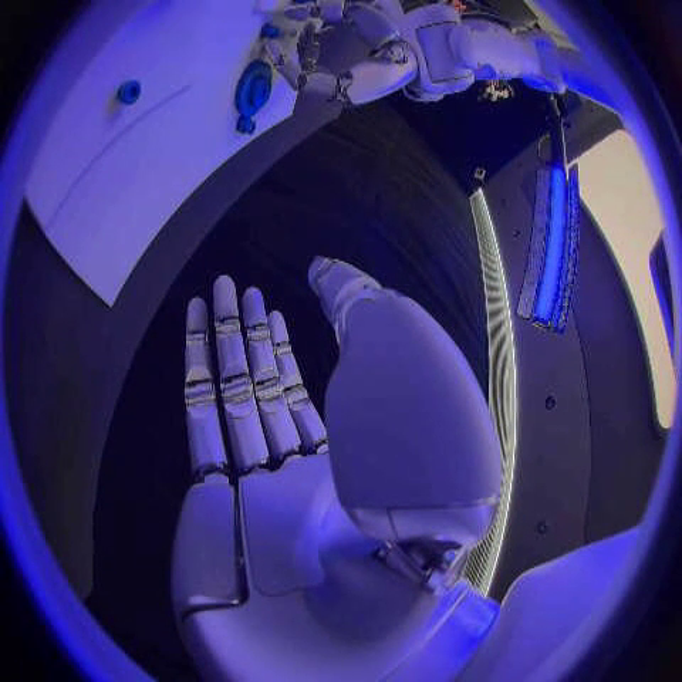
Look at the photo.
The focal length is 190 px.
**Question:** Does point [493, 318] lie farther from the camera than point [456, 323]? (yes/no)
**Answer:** yes

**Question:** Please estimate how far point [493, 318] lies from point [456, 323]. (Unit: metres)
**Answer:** 0.78 m

